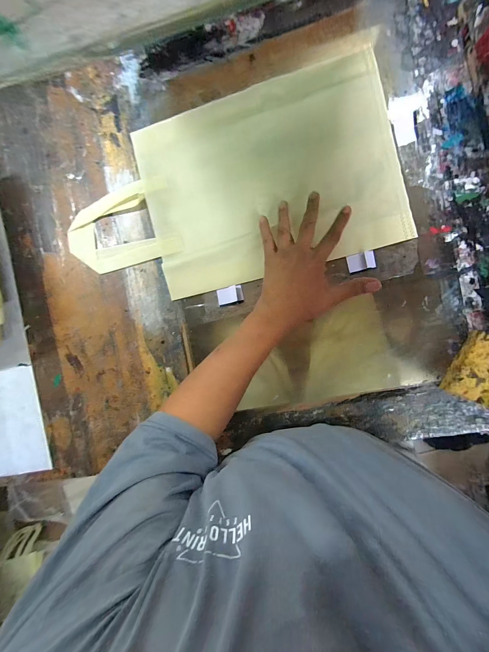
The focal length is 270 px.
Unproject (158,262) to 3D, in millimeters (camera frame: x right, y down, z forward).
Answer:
(-148, -110, 470)

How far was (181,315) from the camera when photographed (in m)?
0.472

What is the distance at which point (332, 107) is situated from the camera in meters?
0.401

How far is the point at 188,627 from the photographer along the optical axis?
161mm

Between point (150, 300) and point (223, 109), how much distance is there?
1.099 ft

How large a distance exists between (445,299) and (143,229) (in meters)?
0.500

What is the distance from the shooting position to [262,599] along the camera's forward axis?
175 mm

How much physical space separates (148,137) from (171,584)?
577mm

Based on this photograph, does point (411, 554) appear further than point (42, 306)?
No

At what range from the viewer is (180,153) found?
0.458 m

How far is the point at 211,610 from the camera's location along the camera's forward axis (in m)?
0.168

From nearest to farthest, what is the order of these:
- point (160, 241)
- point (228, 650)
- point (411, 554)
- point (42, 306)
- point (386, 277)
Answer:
point (228, 650)
point (411, 554)
point (386, 277)
point (160, 241)
point (42, 306)

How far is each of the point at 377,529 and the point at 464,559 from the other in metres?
0.054

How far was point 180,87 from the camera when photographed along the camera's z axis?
46.1 centimetres

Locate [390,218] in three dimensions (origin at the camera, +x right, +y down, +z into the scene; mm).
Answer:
(219, -162, 408)

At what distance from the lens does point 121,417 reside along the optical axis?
498mm

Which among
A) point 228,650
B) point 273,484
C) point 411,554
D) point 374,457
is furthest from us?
point 374,457

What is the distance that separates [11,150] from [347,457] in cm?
76.9

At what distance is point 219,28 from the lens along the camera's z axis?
439mm

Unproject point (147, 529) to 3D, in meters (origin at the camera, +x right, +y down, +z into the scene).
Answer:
(-0.080, 0.168, 0.225)

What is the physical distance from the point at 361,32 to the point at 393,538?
24.93 inches

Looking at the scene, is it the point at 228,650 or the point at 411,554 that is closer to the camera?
the point at 228,650

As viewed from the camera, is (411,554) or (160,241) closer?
(411,554)
